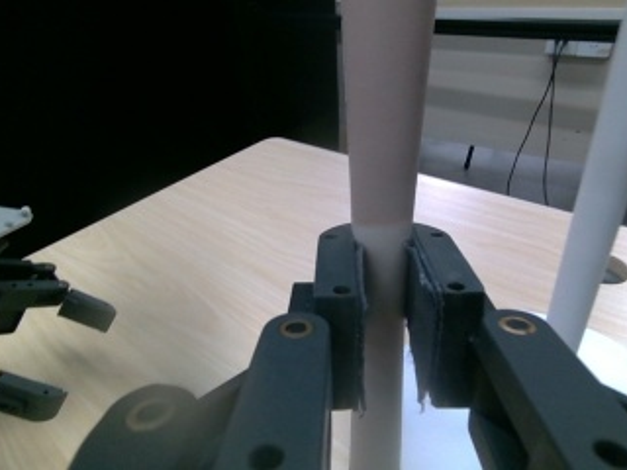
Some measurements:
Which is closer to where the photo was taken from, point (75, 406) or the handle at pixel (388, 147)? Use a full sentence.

For point (75, 406) versus the handle at pixel (388, 147), closer to the camera is the handle at pixel (388, 147).

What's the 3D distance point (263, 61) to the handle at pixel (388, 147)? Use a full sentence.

The actual distance between point (263, 61) and the handle at pixel (388, 147) is close to 1529 mm.

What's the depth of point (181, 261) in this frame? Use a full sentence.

The camera sees point (181, 261) at a depth of 491 mm.

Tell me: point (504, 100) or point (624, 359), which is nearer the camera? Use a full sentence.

For point (504, 100) versus point (624, 359), closer to the camera is point (624, 359).

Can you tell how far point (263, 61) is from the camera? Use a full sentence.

Point (263, 61) is at a depth of 1485 mm.

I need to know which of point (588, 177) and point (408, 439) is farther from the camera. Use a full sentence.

Comparing point (588, 177) with point (408, 439), the object at greater depth is point (408, 439).

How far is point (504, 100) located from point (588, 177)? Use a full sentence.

The distance separating point (504, 100) and point (588, 177) is roughly 1476 mm.

